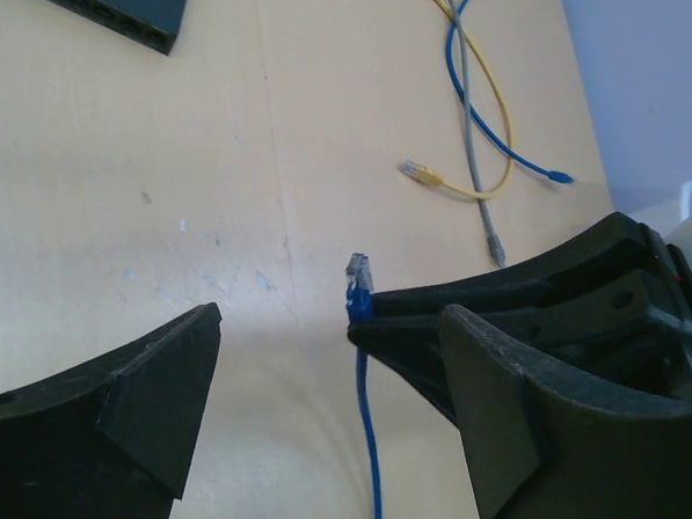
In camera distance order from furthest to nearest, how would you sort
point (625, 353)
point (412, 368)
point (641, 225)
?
point (412, 368) → point (641, 225) → point (625, 353)

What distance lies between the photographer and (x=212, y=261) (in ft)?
1.00

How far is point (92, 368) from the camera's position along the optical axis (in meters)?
0.09

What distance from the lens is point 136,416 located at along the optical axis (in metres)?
0.09

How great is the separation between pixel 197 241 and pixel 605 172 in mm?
690

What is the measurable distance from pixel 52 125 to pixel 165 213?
79mm

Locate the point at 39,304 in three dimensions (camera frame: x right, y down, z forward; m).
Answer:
(-0.165, 0.024, 0.243)

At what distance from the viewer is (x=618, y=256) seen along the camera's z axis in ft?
0.56

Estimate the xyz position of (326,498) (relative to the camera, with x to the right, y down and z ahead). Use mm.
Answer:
(-14, 168, 315)

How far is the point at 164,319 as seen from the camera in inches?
10.96

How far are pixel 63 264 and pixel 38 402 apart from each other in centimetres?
21.4

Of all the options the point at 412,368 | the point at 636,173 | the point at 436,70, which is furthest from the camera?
the point at 636,173

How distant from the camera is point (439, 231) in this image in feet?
1.46

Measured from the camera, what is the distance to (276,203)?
0.34 meters

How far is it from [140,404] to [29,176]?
0.22m

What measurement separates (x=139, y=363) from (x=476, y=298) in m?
0.14

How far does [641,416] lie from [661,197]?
2.537 feet

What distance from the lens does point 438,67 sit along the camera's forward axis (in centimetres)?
50.3

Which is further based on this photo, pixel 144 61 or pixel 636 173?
pixel 636 173

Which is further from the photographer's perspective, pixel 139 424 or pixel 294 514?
pixel 294 514

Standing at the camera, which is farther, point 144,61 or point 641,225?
point 144,61

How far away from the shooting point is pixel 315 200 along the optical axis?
0.37 meters

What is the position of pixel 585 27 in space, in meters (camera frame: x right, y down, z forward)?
(0.403, -0.391, 0.756)
